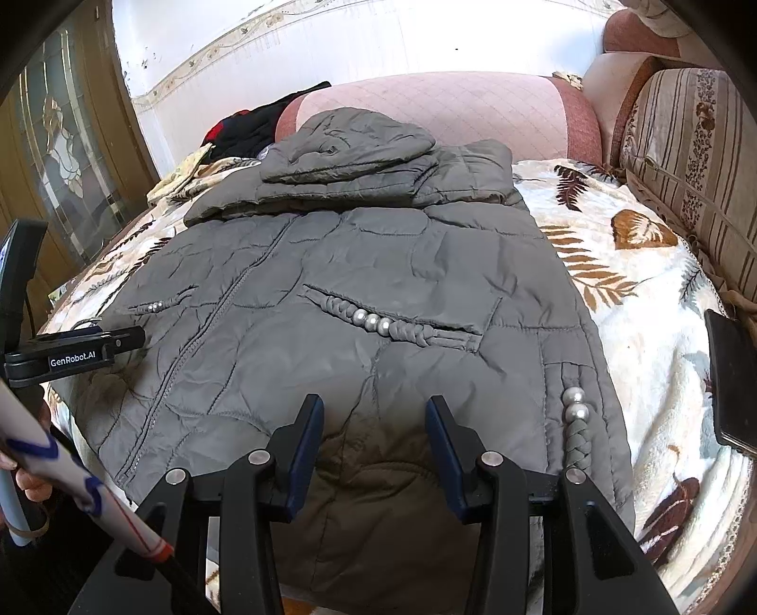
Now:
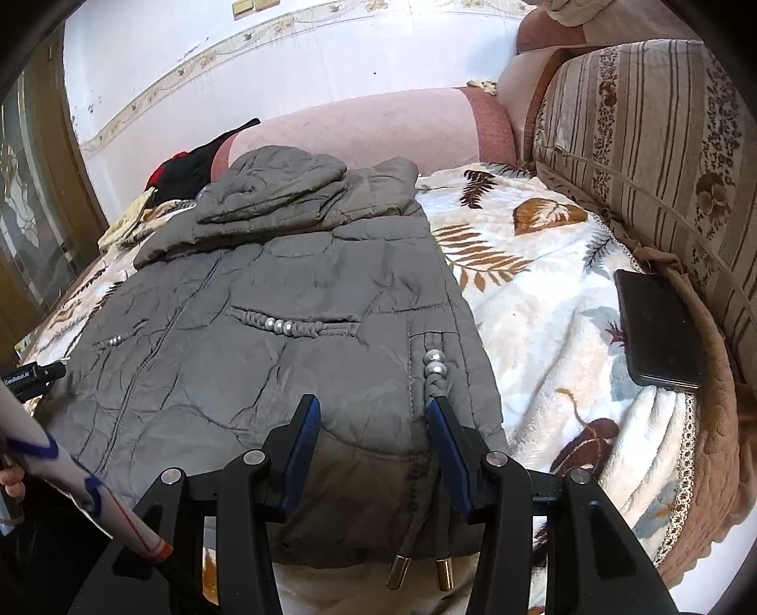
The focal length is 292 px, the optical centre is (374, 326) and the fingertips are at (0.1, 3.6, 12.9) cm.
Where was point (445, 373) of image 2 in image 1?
[588, 419]
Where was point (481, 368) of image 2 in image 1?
[618, 416]
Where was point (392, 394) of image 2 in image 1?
[530, 441]
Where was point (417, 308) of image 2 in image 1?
[548, 328]
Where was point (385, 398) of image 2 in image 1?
[523, 445]
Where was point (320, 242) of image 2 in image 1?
[415, 221]
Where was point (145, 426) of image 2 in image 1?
[186, 432]
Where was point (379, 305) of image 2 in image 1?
[502, 316]
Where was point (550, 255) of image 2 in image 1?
[653, 281]
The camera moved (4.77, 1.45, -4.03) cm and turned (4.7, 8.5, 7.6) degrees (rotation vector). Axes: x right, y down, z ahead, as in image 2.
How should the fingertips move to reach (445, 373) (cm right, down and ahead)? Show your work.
Same point in image 1: (588, 419)
Lens distortion: too large to triangulate
Depth ≈ 15.0 cm
Right of the camera ≈ 3.8 cm
Down from the camera ≈ 2.5 cm
Offset = (right, down, depth) - fingertips = (3.8, 2.5, 15.0) - (0.1, 3.6, 12.9) = (3.7, -1.1, 2.1) cm
Between the fingers? no
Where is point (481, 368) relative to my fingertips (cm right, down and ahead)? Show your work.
Same point in image 1: (618, 416)
Lens distortion: too large to triangulate
Depth ≈ 15.1 cm
Right of the camera ≈ 5.9 cm
Down from the camera ≈ 2.3 cm
Offset = (right, down, depth) - fingertips = (5.9, 2.3, 15.1) - (0.1, 3.6, 12.9) = (5.8, -1.3, 2.2) cm
Between the fingers? no
